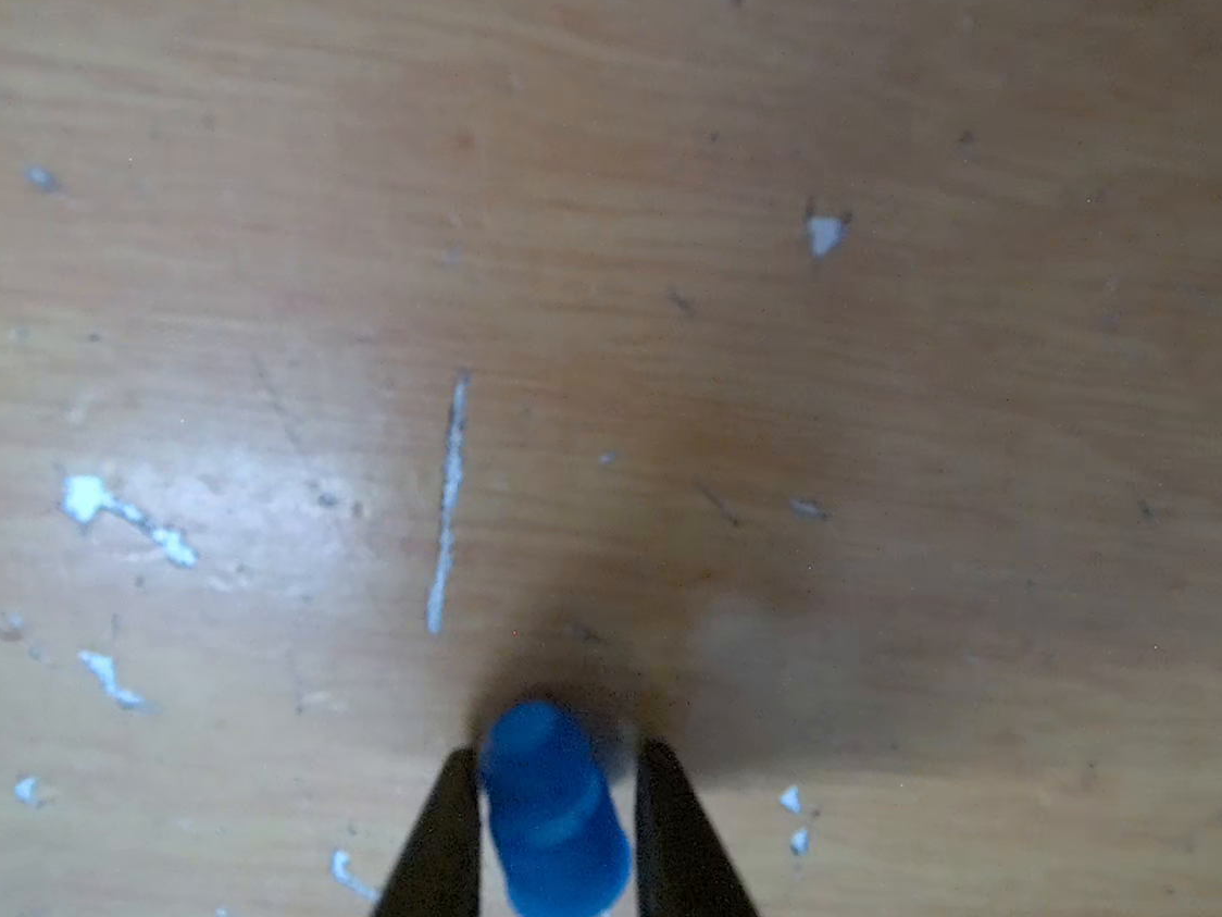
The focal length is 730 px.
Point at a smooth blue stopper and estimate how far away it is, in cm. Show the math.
Location: (553, 832)
Edge pixels: (490, 832), (612, 796)
Span in pixels = √((612 − 490)² + (832 − 796)²) = 127 px
Real span ≈ 1.4 cm
Depth = focal length × real span / span in pixels = 730 × 1.4 / 127 = 8.0 cm
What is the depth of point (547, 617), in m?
0.087
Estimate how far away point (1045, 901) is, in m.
0.102
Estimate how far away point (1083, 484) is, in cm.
8.0
